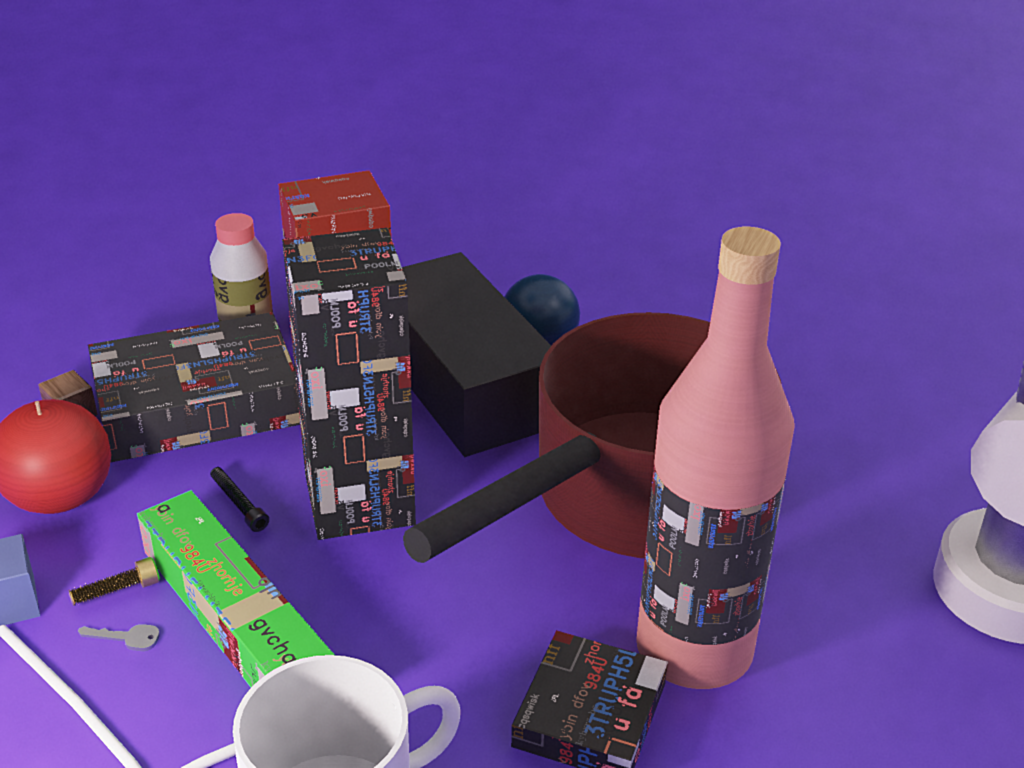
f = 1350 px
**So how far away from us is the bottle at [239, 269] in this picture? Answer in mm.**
Approx. 1099mm.

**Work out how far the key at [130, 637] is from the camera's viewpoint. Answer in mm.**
Approx. 869mm.

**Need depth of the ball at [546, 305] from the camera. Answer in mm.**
Approx. 1091mm.

